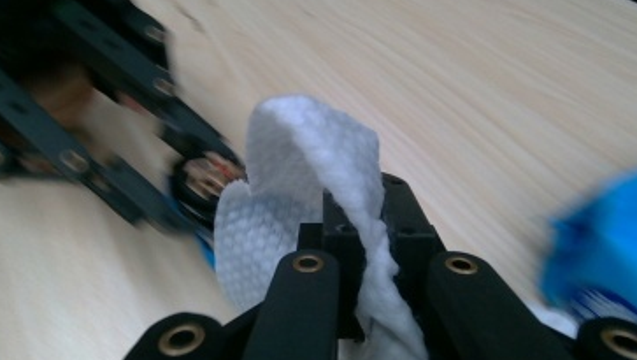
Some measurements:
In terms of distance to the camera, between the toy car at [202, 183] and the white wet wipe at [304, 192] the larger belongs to the toy car.
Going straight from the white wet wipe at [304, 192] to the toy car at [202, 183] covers 57 mm.
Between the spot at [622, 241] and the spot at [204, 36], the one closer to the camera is the spot at [622, 241].
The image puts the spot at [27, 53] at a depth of 140 mm.
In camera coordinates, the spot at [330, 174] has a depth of 90 mm.
